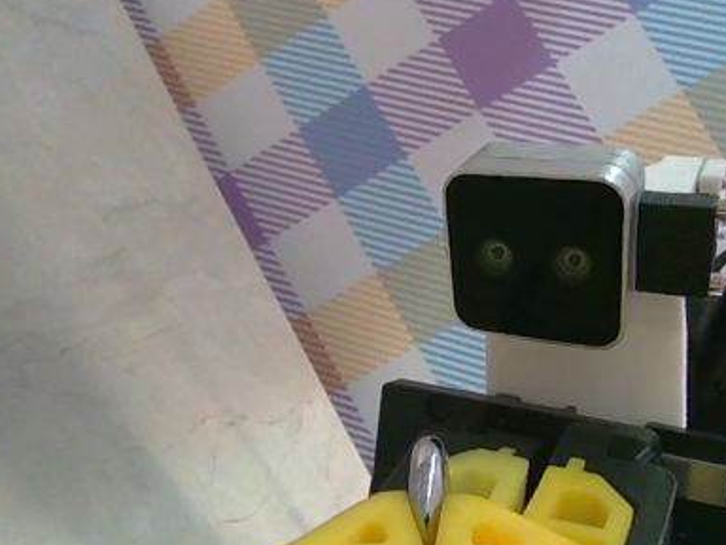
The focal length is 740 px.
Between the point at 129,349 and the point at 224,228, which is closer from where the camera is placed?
the point at 129,349

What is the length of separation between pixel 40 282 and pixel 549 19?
20.93 inches

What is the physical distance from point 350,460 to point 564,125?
14.88 inches

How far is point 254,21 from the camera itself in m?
0.81

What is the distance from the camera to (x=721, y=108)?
67.4 centimetres

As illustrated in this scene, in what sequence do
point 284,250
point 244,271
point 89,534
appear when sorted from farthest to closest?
point 284,250, point 244,271, point 89,534

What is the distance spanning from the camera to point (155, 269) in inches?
21.49

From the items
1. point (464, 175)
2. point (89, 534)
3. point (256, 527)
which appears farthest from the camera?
point (256, 527)

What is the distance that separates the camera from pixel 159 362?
48.8cm

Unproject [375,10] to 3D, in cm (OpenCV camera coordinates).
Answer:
(1.3, -27.3, 77.0)

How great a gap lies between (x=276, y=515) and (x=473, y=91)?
450mm

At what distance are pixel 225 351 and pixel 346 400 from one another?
240 mm

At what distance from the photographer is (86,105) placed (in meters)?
0.58

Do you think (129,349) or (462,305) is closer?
(462,305)

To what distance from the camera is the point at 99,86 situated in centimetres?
61.9

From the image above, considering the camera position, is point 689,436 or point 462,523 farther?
point 689,436

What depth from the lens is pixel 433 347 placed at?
2.481 feet

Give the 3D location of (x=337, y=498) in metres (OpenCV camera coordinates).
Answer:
(-0.020, 0.181, 0.601)

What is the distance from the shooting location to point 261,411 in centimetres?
56.9

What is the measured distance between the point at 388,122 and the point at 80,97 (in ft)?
1.00

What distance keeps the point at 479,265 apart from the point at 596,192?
0.107ft

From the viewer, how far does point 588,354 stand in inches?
7.17

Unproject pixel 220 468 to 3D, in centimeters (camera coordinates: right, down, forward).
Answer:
(-9.0, 12.5, 48.5)
